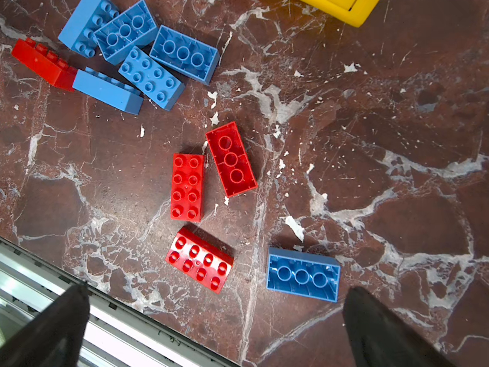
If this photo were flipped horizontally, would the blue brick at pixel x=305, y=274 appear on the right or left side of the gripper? left
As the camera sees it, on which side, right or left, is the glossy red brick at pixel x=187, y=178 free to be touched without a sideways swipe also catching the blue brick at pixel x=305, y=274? left
